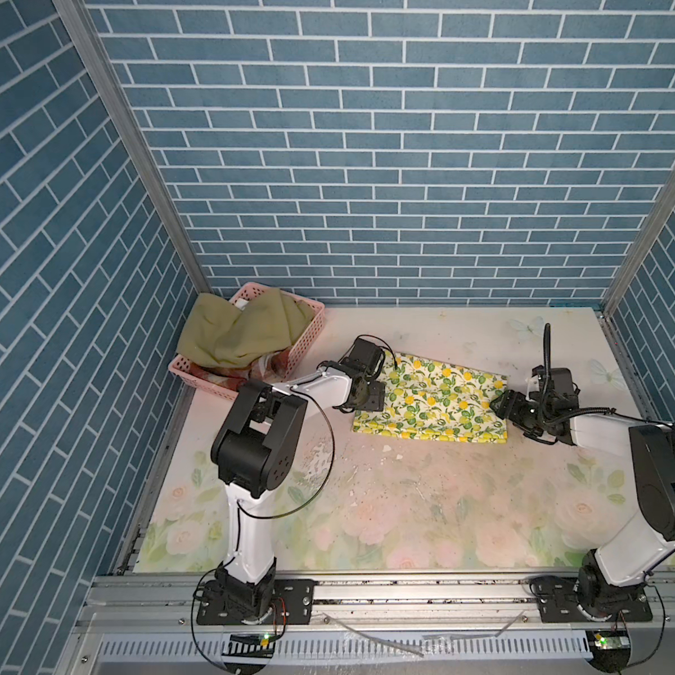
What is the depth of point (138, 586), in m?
0.780
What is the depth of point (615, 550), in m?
0.619
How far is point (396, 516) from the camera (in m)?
0.853
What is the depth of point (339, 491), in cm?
88.6
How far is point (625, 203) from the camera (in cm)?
102.9
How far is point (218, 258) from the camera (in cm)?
114.0
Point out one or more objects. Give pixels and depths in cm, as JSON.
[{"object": "red patterned skirt", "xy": [270, 367], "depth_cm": 94.6}, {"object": "pink perforated plastic basket", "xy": [178, 366], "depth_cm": 102.2}, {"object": "aluminium base rail", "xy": [436, 626], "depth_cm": 73.3}, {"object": "olive green skirt", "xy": [214, 331], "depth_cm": 108.8}]
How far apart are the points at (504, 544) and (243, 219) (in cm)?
96.3
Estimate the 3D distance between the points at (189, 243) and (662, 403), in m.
1.283
